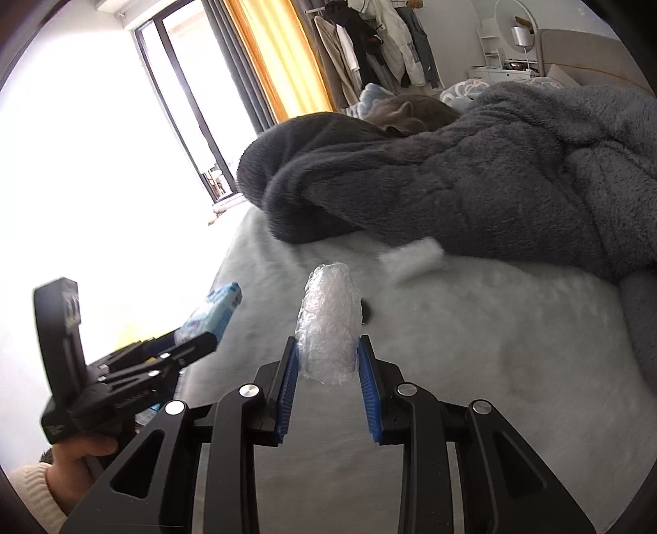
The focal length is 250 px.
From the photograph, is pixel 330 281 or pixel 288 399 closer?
pixel 288 399

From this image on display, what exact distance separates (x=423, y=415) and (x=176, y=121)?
2593 mm

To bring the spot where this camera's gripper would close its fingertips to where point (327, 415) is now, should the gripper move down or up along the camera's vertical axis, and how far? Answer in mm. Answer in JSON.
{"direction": "down", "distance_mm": 64}

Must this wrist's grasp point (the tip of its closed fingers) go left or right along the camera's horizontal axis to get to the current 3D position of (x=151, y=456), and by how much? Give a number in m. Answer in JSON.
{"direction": "left", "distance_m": 0.050}

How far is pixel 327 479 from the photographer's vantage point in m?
0.12

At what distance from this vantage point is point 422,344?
18.8 centimetres

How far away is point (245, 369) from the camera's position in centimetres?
21.6

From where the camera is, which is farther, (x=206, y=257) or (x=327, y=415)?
(x=206, y=257)

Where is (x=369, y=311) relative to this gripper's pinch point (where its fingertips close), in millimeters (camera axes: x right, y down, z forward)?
(38, -4, 106)

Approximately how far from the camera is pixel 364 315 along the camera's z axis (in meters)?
0.23

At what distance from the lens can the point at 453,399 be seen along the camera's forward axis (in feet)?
0.47

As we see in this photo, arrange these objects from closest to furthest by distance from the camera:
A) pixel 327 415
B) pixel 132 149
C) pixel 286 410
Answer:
pixel 286 410 < pixel 327 415 < pixel 132 149

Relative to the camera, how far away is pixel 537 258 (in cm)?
19.9

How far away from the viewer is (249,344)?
0.24m

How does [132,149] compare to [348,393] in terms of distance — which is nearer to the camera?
[348,393]

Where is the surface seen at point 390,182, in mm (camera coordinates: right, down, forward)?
(71, -107, 267)

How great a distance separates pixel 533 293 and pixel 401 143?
10.25 inches

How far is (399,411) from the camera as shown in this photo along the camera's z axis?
7.1 centimetres

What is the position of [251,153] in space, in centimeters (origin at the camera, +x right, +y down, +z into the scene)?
(-12.8, -20.7, 37.4)

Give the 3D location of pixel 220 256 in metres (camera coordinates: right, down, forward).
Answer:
(-0.670, -0.125, 1.473)

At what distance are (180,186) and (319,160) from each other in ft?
6.53

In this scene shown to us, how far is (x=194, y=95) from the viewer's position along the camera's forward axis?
1.60 meters

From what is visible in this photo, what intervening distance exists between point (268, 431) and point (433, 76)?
2.12 m

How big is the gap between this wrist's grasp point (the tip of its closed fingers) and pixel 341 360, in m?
0.02

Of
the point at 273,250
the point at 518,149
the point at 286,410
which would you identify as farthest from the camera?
the point at 273,250

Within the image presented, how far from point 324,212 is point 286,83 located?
1.73 meters

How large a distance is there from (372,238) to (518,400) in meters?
0.26
